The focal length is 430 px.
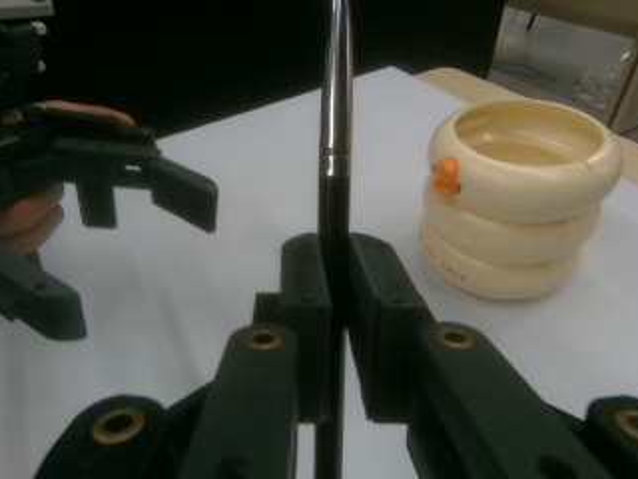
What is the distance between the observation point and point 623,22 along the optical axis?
1.48m

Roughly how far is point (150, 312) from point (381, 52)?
1.09m

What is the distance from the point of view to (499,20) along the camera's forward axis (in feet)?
4.43

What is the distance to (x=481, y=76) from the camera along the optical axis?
4.774ft

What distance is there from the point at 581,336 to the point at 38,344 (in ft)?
1.14

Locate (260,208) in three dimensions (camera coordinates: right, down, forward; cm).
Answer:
(-5.2, -2.7, 37.6)

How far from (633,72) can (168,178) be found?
181.1cm

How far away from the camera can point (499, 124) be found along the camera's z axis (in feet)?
0.97

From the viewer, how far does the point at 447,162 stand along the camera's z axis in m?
0.25

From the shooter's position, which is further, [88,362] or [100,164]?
[88,362]

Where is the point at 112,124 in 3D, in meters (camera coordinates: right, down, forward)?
(-0.103, -0.057, 0.210)

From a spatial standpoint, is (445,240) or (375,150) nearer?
(445,240)

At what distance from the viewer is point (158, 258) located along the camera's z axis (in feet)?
1.10

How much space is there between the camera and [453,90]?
566 mm

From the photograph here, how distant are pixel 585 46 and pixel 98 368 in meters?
2.88

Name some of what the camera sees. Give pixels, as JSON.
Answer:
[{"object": "slim black pen", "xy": [333, 150]}]

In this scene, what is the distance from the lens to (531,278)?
0.27m

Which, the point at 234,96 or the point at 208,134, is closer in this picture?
the point at 208,134
